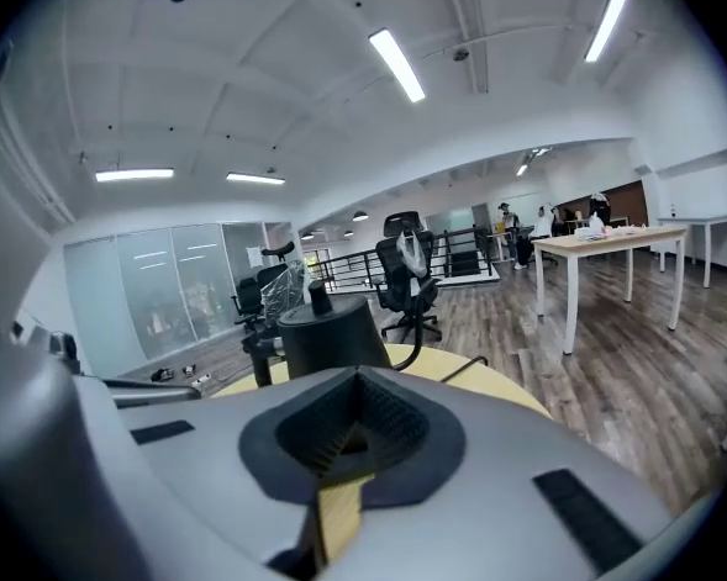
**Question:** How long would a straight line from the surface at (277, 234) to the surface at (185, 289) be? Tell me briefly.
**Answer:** ~2.75 m

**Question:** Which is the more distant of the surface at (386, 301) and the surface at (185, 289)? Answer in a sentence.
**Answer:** I think the surface at (185, 289).

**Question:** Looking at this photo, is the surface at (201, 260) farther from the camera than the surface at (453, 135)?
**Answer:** Yes

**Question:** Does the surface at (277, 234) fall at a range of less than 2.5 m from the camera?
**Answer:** No

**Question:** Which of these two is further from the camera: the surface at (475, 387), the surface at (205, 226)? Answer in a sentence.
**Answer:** The surface at (205, 226) sits farther back.

